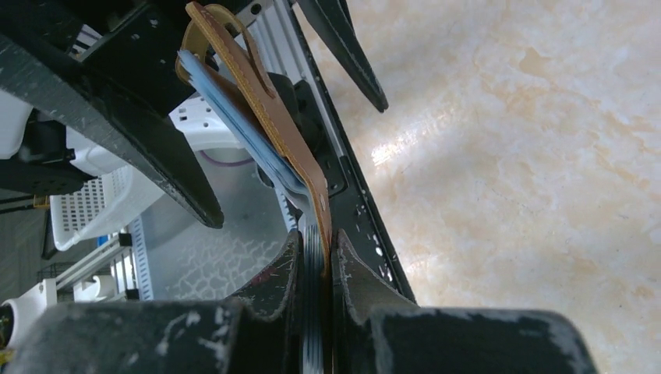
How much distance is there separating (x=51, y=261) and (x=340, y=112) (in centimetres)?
287.1

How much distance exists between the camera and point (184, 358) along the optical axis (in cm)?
3.1

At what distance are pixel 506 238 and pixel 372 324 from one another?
394 millimetres

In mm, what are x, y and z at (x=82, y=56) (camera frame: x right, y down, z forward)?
(-107, -57, 143)

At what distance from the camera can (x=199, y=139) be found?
0.390 metres

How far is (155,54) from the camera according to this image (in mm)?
155

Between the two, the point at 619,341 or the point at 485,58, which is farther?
the point at 485,58

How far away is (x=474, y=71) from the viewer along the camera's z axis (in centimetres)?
41.9

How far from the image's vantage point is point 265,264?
524 mm

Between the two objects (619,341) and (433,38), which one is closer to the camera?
(619,341)

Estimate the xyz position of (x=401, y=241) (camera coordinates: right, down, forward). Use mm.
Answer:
(91, 67, 433)

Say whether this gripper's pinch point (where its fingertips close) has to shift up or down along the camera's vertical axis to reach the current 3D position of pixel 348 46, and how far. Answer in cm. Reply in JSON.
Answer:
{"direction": "up", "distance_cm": 7.6}

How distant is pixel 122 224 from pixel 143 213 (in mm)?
42

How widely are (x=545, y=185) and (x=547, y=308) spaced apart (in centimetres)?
13.0

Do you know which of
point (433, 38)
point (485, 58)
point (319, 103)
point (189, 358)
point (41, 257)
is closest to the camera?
point (189, 358)

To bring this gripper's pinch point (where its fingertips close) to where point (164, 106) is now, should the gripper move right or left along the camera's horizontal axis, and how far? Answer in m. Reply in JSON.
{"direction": "left", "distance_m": 0.084}

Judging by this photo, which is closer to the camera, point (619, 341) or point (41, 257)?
point (619, 341)

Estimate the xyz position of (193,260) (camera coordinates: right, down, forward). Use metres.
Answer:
(-0.248, 0.129, 0.607)

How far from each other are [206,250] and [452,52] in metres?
0.498

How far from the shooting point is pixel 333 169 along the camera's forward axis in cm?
49.0

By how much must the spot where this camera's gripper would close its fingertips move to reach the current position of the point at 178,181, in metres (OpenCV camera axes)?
(-0.062, -0.024, -0.004)

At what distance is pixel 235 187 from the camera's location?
0.583 metres

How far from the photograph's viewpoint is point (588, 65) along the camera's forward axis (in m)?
0.360

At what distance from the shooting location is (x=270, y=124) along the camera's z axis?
0.110m

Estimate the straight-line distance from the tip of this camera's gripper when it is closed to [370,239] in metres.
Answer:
0.311

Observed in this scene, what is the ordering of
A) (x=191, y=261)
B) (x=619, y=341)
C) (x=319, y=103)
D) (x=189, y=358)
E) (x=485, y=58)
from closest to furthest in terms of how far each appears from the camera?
(x=189, y=358) < (x=619, y=341) < (x=485, y=58) < (x=319, y=103) < (x=191, y=261)

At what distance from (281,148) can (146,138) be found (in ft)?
0.237
